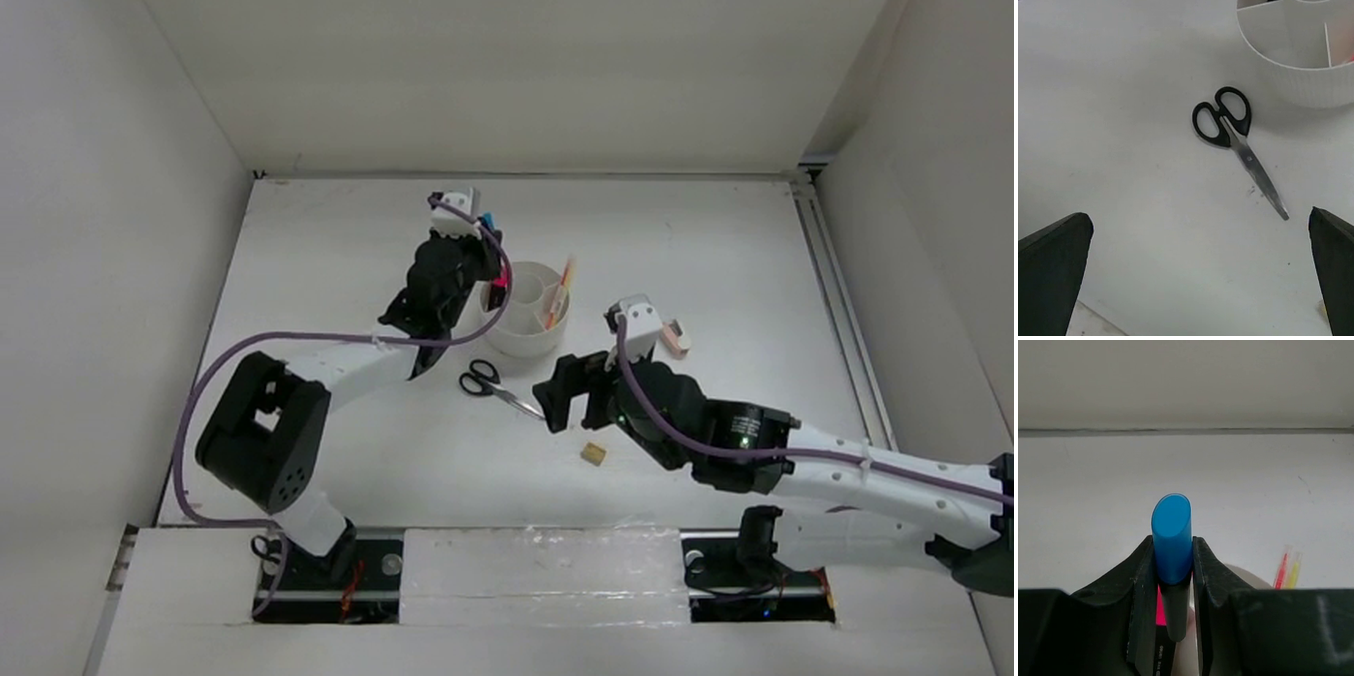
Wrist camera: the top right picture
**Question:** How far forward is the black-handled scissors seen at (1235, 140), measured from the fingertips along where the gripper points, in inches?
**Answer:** 7.8 inches

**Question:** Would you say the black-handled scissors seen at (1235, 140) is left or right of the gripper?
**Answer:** right

